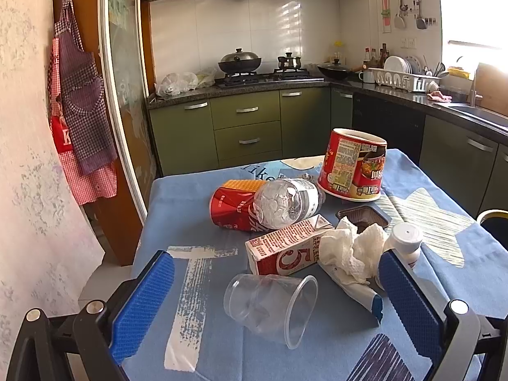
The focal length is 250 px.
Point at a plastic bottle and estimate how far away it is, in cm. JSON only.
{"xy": [283, 201], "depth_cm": 32.1}
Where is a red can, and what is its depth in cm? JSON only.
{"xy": [351, 170], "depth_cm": 41.6}
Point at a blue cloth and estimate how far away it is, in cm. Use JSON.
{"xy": [342, 327], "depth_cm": 24.1}
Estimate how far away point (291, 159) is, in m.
0.588
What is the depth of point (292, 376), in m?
0.195
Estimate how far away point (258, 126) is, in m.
1.670
